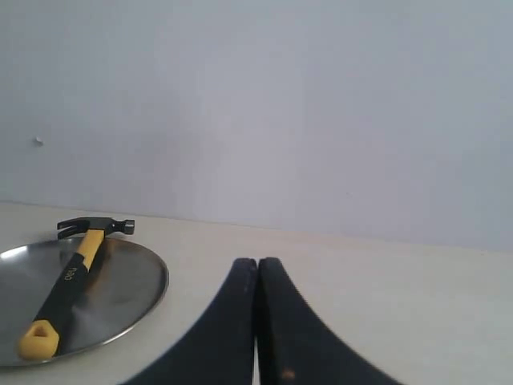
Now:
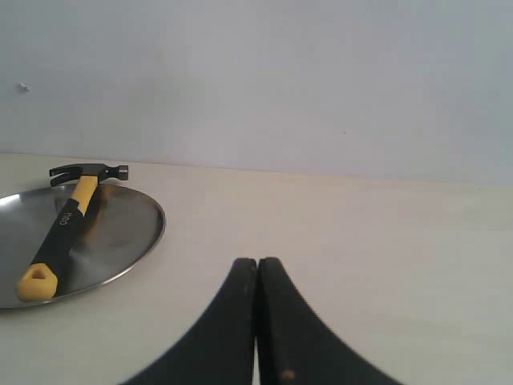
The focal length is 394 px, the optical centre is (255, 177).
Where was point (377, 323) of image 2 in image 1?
out of view
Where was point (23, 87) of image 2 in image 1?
[38, 141]
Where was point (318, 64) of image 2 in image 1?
[322, 128]
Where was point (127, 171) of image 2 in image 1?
[133, 225]
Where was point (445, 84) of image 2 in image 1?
[444, 149]
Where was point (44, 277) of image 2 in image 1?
[46, 334]
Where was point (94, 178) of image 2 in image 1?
[101, 232]
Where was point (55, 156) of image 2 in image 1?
[64, 209]
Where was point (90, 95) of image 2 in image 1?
[102, 150]
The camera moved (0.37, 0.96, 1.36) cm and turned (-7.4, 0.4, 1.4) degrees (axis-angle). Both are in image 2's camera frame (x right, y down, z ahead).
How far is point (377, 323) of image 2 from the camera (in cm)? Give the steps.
Same point in image 1: out of view, so can't triangulate
Depth by eye ≈ 39.0 cm
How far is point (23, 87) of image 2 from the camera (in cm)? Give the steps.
Same point in image 1: (38, 141)
Lens distortion: small
With the camera's turn undone = (38, 141) rotated by (7.4, -0.4, -1.4) degrees = (29, 94)
Disparity in y = 94 - 87 = 7 px, too small to triangulate
Depth by eye ≈ 65.9 cm
